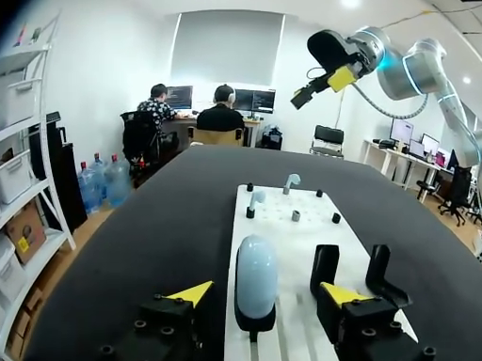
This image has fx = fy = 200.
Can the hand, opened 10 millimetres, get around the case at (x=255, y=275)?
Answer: No
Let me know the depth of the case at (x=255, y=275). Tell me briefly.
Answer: The range from the camera to the case at (x=255, y=275) is 105 millimetres.
